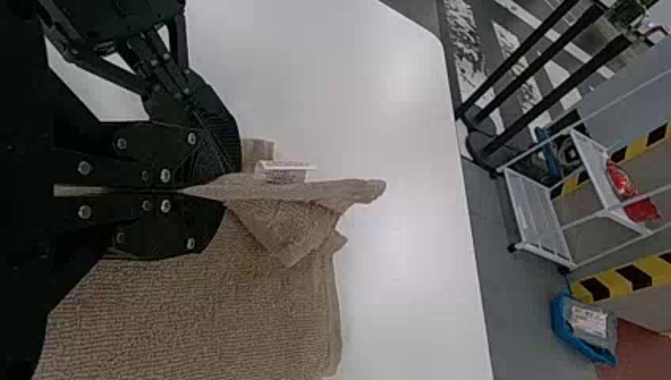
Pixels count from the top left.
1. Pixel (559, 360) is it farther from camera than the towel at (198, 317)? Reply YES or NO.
YES.
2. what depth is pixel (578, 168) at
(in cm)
It's 207.1 cm away.
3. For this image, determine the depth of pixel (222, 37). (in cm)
Pixel (222, 37) sits about 41.8 cm away.
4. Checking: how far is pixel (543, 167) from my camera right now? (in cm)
Roughly 242.2 cm.
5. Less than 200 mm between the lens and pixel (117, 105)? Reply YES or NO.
NO.
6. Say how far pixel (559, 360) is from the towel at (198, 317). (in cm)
Just about 183.1 cm.
